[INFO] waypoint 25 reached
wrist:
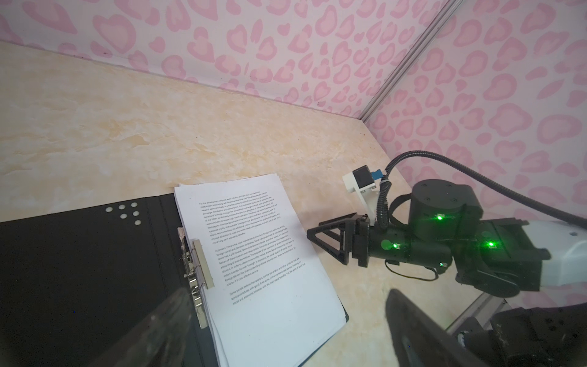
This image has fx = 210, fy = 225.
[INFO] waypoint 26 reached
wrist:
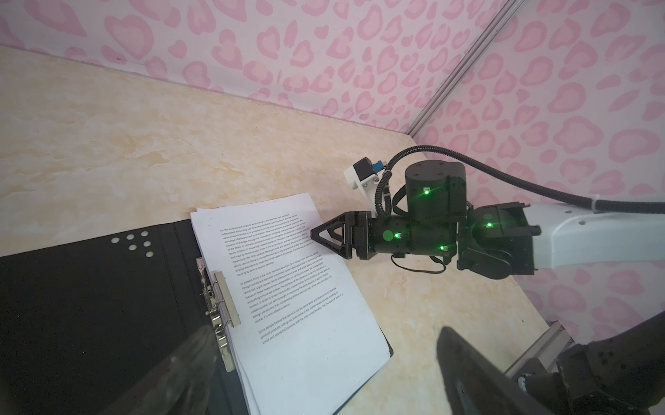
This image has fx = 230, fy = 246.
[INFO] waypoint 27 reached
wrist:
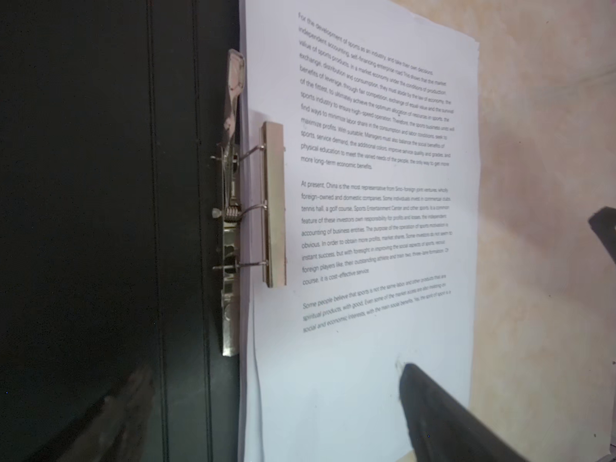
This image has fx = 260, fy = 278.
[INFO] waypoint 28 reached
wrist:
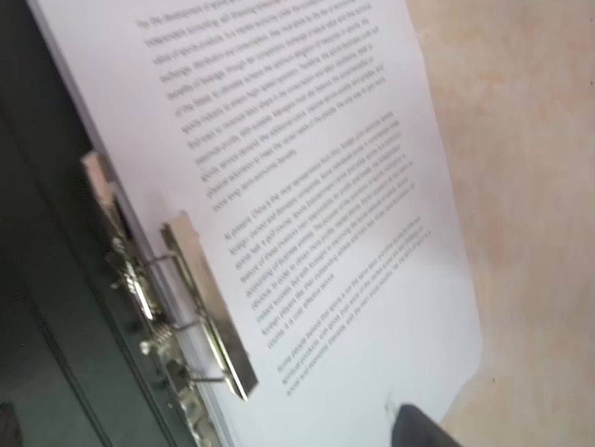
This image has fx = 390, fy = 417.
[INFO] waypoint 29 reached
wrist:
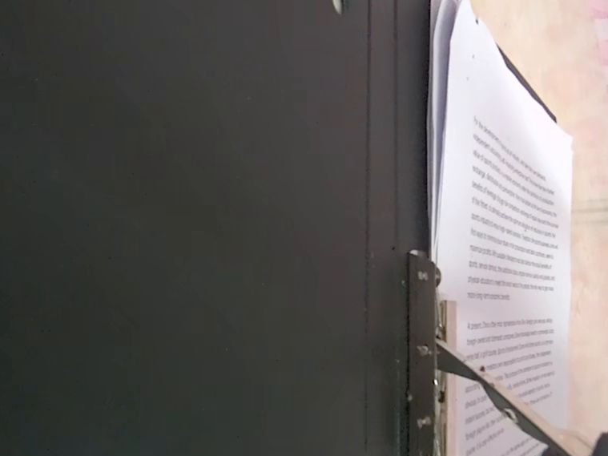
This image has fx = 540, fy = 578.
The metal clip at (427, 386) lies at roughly 7.1 inches from the camera.
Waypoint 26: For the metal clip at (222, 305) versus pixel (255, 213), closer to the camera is the metal clip at (222, 305).
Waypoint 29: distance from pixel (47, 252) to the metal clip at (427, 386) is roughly 5.1 inches
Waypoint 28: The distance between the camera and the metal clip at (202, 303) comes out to 5.4 inches.
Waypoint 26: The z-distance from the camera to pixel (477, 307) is 20.5 inches.
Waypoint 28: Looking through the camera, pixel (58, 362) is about 4.6 inches away.
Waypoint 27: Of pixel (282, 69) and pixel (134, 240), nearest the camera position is pixel (134, 240).
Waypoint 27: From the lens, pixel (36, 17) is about 3.2 inches away.
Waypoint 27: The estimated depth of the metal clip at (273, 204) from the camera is 4.8 inches.
